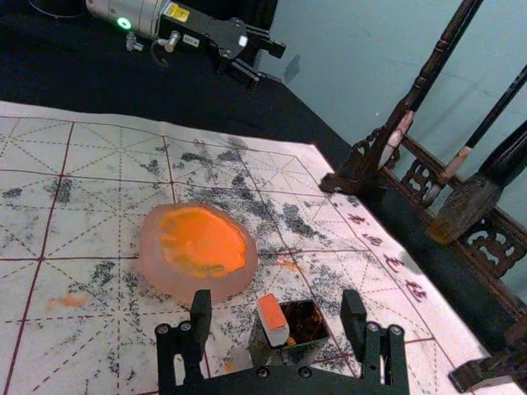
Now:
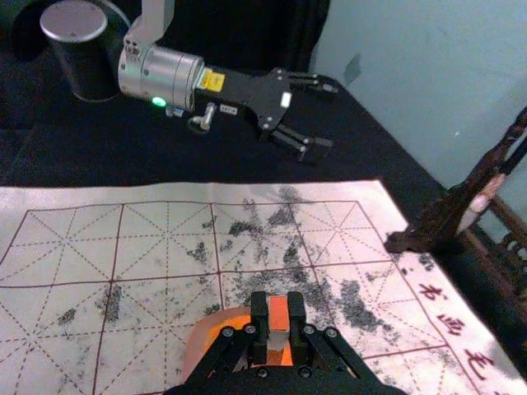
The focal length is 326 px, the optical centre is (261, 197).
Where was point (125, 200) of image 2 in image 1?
[76, 119]
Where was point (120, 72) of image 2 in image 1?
out of view
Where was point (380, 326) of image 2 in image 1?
[317, 235]
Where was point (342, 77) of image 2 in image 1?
[282, 77]
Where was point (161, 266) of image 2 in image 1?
[114, 171]
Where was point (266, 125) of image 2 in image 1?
[225, 55]
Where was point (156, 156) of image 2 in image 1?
[107, 95]
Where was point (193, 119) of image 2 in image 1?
[157, 41]
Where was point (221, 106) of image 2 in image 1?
[185, 36]
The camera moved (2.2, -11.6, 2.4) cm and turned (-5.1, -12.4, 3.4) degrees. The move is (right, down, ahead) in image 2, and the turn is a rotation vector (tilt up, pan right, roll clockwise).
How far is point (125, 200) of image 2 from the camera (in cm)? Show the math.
Same point in image 1: (76, 119)
Lens distortion: small
With the camera's turn undone = (76, 119) rotated by (5.1, 12.4, -3.4) degrees = (153, 105)
Shift in y = 105 - 200 = -95 px
Pixels from centre = 105 - 197 = -92 px
Depth = (focal length × move down - pixels from centre × move ahead) / shift = (326 × (-11.6) - (-92) × 2.4) / (-95) = (-3781.6 - (-220.8)) / (-95) = -3560.8 / (-95) = 37.5 cm
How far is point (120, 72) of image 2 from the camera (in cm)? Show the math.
Same point in image 1: out of view, so can't triangulate
Depth ≈ 31.4 cm
